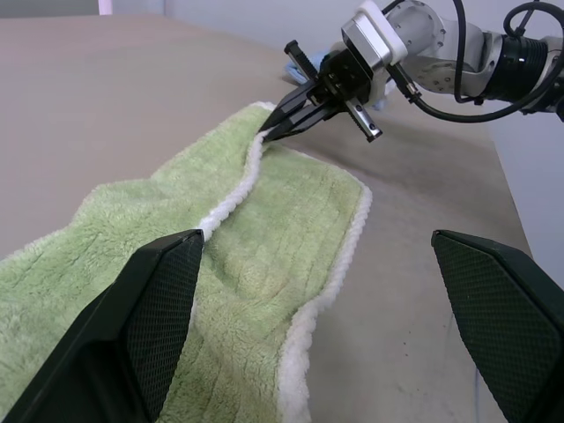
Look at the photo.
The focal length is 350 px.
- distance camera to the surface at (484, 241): 8.5 centimeters.
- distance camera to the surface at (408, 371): 16.5 centimeters.
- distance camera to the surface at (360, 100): 30.3 centimeters.
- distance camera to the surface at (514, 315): 6.8 centimeters.
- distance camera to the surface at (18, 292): 13.8 centimeters.
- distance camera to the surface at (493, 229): 27.8 centimeters.
